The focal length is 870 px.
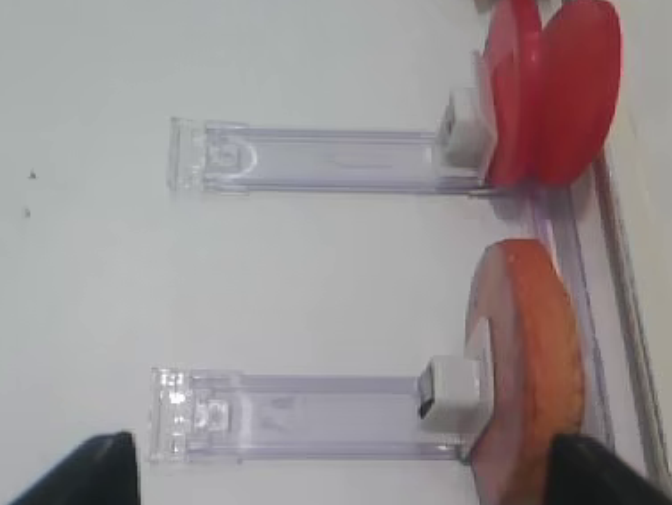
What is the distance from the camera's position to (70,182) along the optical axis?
1.308 feet

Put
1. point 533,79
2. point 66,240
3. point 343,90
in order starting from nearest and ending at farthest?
point 533,79 < point 66,240 < point 343,90

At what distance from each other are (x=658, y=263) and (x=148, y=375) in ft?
0.76

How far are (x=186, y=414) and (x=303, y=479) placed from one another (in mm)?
54

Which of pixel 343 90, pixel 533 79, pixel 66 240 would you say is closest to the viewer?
pixel 533 79

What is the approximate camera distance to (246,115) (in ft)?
1.39

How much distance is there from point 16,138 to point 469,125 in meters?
0.21

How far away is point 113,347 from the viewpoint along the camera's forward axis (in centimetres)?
36.2

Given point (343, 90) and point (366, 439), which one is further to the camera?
point (343, 90)

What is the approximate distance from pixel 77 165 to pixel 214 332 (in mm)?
106

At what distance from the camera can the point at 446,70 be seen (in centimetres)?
44.5

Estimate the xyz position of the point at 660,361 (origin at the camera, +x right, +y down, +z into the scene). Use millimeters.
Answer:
(140, 47, 376)

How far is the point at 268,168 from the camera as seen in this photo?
0.41 meters

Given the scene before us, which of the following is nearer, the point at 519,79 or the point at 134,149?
the point at 519,79

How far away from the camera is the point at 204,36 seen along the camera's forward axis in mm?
445

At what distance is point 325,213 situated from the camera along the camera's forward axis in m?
0.40

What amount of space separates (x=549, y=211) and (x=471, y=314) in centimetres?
9.0

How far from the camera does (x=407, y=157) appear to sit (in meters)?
0.42

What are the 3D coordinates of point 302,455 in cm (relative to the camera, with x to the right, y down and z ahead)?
(-1.3, 8.1, 34.6)

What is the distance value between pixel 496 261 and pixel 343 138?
13.9cm

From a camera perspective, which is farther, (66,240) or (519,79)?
(66,240)

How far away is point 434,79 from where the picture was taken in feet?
1.45

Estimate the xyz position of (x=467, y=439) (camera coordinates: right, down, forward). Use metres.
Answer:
(0.050, 0.071, 0.332)
